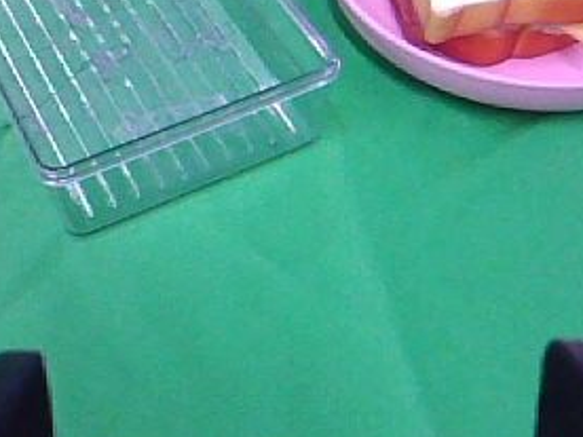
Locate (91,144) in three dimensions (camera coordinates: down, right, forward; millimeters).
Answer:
(-33, -90, 468)

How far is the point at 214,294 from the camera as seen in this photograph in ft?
1.389

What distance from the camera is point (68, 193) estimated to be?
440mm

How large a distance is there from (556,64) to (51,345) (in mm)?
267

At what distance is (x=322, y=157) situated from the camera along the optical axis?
468 mm

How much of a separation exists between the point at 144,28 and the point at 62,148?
86mm

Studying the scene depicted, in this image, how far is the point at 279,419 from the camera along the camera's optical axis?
392mm

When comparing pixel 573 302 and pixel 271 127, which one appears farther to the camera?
pixel 271 127

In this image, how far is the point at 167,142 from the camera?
16.25 inches

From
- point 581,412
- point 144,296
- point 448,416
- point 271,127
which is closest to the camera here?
point 581,412

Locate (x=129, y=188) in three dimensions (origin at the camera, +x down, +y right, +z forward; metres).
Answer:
(-0.013, -0.070, 0.448)

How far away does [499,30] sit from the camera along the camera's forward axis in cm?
48.1

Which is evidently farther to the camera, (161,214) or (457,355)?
(161,214)

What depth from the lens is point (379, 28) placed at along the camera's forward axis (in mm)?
479

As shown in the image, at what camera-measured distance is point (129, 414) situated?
393 mm

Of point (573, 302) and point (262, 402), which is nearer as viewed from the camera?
point (262, 402)

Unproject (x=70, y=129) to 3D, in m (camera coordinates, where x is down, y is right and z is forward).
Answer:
(-0.041, -0.101, 0.473)

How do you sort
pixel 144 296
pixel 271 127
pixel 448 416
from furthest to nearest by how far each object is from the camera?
pixel 271 127 > pixel 144 296 > pixel 448 416

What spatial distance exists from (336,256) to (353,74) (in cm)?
10.6

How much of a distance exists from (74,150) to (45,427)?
1.174ft

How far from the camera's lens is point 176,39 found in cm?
51.0

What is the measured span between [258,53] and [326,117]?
0.051 meters

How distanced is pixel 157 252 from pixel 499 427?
0.153 metres
